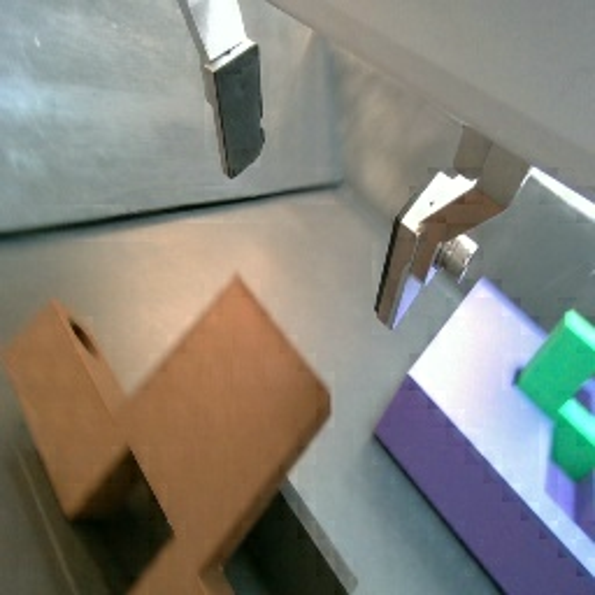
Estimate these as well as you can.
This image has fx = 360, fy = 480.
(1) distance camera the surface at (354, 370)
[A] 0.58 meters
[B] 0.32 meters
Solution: B
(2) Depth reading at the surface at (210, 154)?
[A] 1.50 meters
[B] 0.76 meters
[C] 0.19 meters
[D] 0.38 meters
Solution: D
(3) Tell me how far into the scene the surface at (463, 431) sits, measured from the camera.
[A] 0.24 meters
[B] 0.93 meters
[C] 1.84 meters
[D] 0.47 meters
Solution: A
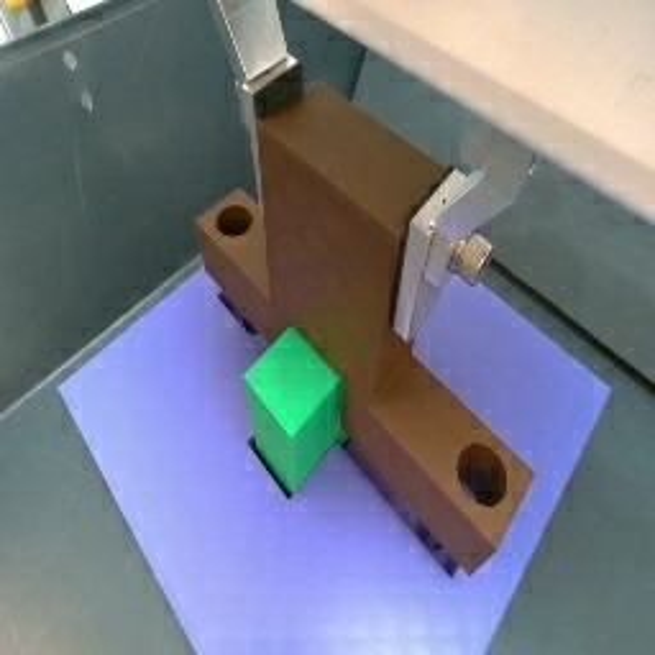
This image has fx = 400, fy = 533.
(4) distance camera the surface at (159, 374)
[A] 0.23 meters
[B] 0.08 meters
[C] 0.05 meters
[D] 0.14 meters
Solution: A
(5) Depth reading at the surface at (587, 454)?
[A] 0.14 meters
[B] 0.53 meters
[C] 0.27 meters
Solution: C
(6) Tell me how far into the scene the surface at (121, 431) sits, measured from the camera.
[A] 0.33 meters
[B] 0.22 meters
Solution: B
